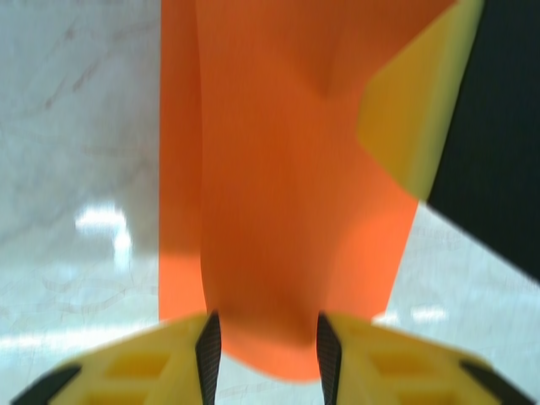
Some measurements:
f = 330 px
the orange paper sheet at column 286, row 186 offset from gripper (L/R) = Right: 6 mm
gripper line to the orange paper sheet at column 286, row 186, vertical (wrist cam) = Up: 30 mm
